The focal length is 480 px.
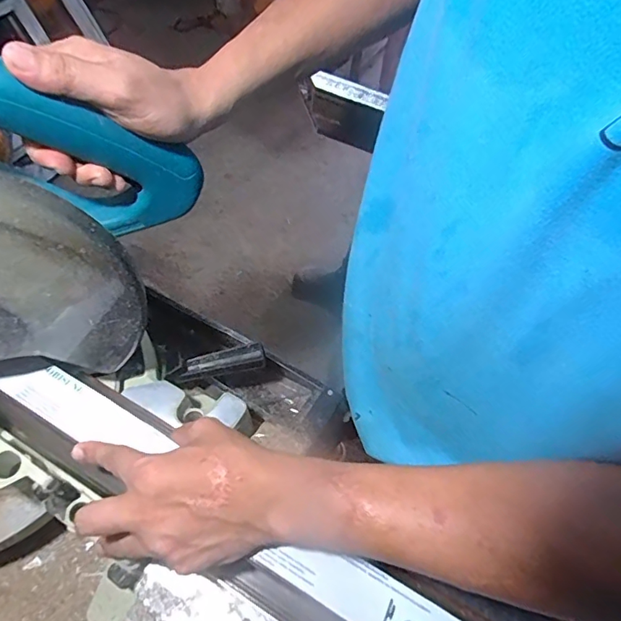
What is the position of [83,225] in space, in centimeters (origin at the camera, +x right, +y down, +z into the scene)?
(-14.8, -5.5, 31.1)

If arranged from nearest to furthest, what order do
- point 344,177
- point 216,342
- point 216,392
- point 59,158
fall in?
1. point 59,158
2. point 216,392
3. point 216,342
4. point 344,177

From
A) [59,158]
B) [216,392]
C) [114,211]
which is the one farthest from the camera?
[216,392]

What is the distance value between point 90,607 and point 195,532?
198mm

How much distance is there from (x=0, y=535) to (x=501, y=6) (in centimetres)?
50.0

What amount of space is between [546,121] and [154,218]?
297mm

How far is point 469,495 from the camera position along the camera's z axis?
26.1 cm

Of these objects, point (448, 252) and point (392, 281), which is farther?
point (392, 281)

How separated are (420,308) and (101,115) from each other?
253mm

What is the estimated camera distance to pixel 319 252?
1.836m

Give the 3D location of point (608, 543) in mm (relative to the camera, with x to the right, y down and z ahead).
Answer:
(140, 109, 224)

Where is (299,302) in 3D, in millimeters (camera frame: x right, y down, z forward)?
(-37, -29, 1639)

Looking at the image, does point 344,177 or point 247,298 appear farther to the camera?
point 344,177

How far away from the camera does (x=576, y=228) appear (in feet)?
0.696

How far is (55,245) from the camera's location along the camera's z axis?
30.3 cm

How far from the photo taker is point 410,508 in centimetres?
26.9

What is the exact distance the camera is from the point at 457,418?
365 mm

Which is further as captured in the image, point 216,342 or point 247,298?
point 247,298

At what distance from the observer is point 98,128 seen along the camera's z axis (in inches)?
12.76

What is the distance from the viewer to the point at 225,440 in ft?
1.097

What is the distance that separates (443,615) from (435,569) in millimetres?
93

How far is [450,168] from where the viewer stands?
0.895 feet

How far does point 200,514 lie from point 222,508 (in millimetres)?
15
